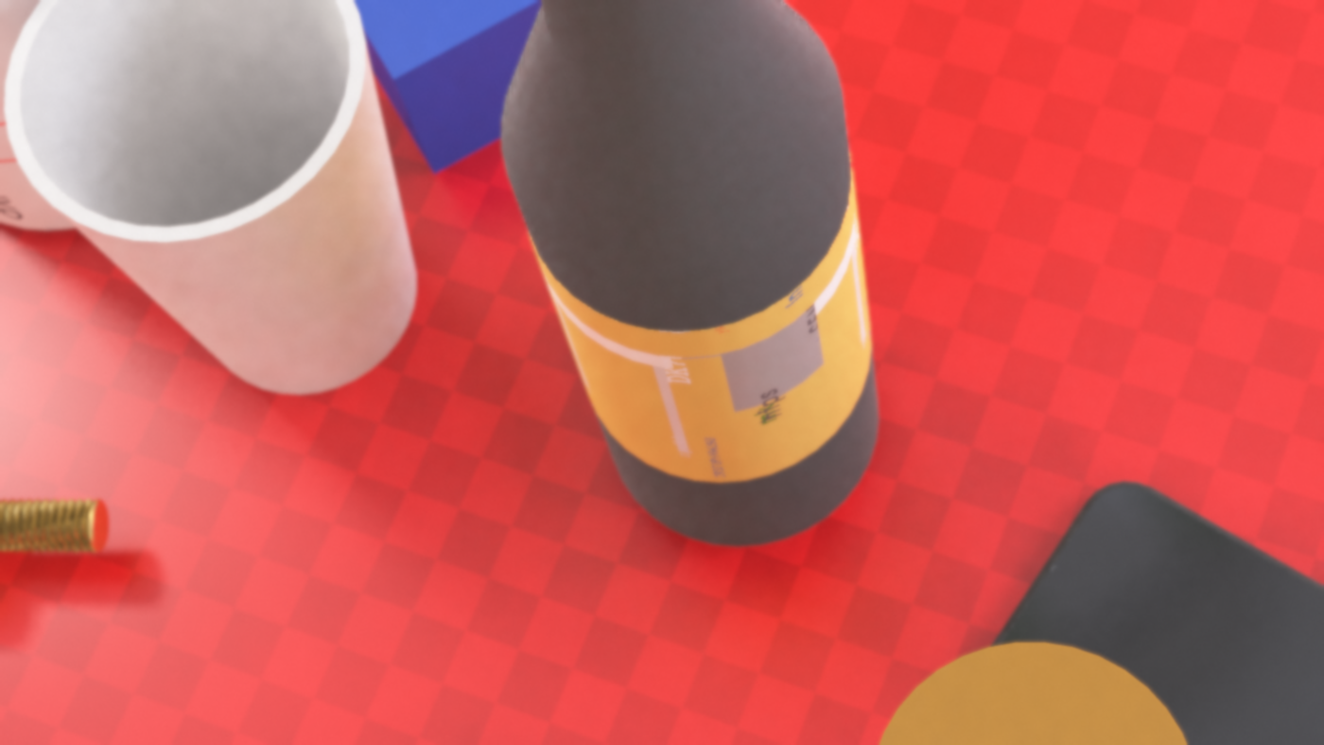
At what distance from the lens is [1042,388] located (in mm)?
580

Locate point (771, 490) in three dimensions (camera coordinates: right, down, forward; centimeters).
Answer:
(2.2, 2.4, 54.6)

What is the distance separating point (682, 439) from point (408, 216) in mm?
126

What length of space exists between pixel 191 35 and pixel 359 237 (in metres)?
0.059

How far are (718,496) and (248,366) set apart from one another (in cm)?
11.3

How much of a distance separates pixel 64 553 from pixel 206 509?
0.033m

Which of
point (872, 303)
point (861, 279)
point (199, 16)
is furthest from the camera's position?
point (872, 303)

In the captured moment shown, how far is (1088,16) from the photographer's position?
615 mm

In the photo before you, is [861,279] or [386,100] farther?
[386,100]

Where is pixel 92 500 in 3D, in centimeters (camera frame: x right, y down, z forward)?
(-12.5, 2.8, 58.0)

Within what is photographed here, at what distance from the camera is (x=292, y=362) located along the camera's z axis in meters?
0.579

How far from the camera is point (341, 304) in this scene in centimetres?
56.2

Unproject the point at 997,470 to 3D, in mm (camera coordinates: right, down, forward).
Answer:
(73, 21, 574)

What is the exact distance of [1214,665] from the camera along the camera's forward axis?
543mm

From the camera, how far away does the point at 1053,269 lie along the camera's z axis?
0.591m

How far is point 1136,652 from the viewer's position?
21.51 inches

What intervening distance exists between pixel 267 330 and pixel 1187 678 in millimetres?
204

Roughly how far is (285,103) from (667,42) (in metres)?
0.194

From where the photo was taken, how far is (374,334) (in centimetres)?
58.7

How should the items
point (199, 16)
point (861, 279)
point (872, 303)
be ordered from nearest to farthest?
point (861, 279) → point (199, 16) → point (872, 303)

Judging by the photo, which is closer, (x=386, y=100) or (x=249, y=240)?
(x=249, y=240)

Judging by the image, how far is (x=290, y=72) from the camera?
1.872ft

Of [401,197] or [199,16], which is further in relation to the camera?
[401,197]
